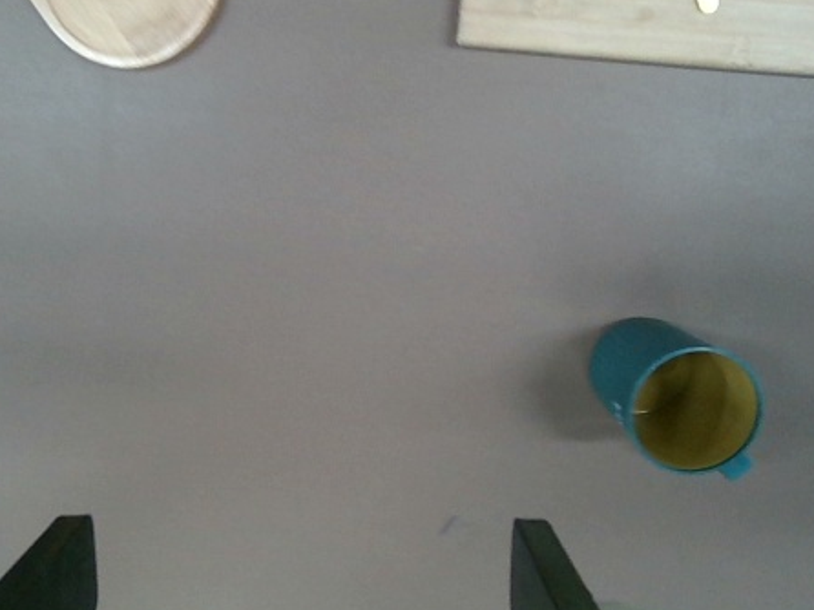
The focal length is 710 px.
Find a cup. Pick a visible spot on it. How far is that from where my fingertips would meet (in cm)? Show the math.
Where the fingertips would meet: pixel (302, 558), depth ≈ 16.4 cm
Cup: pixel (683, 397), depth ≈ 51.1 cm
Forward = object depth - fingertip depth = 51.1 - 16.4 = 34.7 cm
Right of the fingertips ≈ 25.5 cm
Down from the fingertips ≈ 1.5 cm
Straight-line distance = √(forward² + right² + down²) = √(34.7² + 25.5² + 1.5²) = 43.1 cm
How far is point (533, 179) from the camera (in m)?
0.508
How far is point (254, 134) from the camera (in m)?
0.514
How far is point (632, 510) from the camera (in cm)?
54.8
